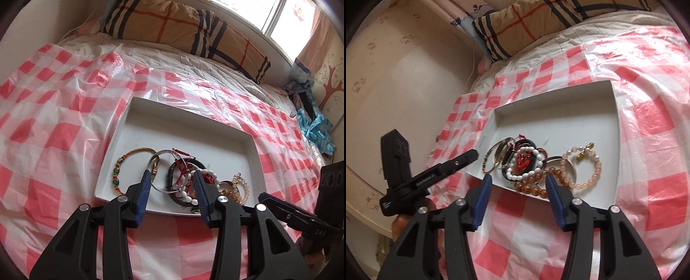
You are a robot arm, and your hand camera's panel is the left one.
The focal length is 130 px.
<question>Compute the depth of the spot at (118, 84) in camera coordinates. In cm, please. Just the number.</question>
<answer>31.6</answer>
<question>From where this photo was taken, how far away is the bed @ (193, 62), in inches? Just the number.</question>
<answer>22.5</answer>
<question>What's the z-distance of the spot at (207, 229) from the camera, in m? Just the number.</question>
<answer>0.161</answer>
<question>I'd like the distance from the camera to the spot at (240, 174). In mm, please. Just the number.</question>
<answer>248</answer>
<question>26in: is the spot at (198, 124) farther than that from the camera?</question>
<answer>No</answer>
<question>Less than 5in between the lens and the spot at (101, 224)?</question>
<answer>Yes</answer>
